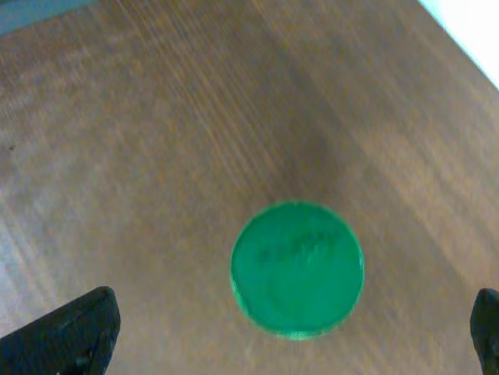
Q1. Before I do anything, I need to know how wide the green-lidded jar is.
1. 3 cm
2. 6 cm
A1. 2.

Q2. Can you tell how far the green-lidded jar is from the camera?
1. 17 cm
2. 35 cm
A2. 1.

